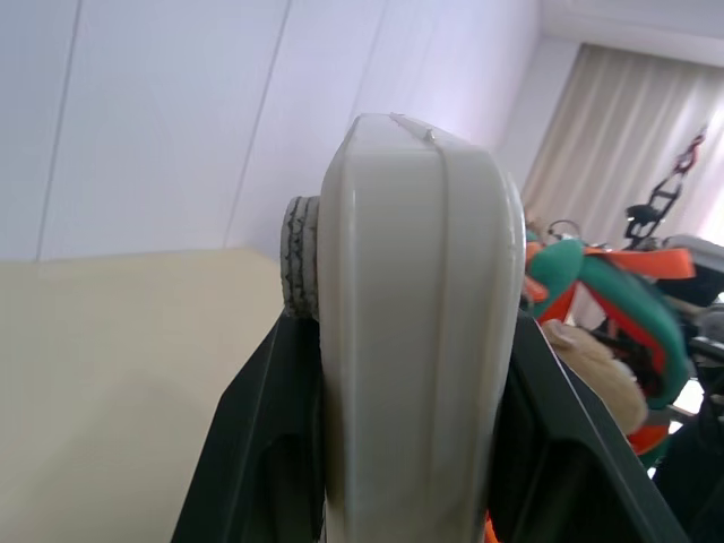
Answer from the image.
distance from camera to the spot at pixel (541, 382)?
2.4 inches
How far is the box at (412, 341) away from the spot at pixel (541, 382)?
0.8 inches
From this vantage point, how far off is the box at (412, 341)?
2.4 inches
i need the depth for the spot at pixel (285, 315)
3.0 inches
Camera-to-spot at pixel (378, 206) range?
2.4 inches
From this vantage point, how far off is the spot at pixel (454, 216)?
2.4 inches
